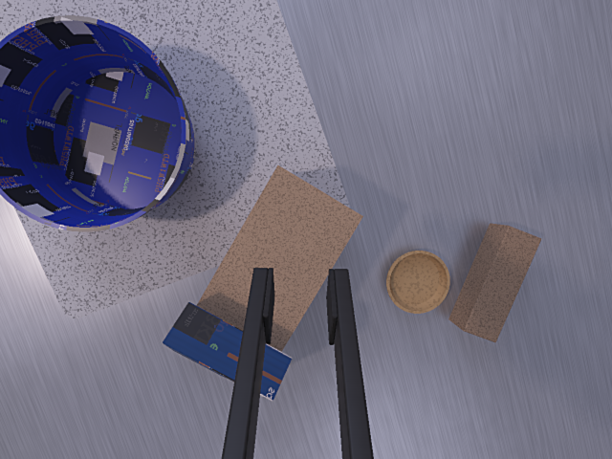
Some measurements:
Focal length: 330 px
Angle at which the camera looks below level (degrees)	84 degrees
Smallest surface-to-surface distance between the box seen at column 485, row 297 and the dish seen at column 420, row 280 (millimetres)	15 millimeters
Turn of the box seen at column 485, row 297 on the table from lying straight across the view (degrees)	69 degrees
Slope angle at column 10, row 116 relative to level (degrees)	80 degrees
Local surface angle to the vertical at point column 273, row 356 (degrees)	59 degrees
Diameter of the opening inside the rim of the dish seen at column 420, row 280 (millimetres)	47 millimeters
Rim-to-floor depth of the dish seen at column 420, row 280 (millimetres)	7 millimeters
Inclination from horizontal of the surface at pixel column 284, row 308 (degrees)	0 degrees
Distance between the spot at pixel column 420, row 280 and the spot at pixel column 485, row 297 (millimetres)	49 millimeters
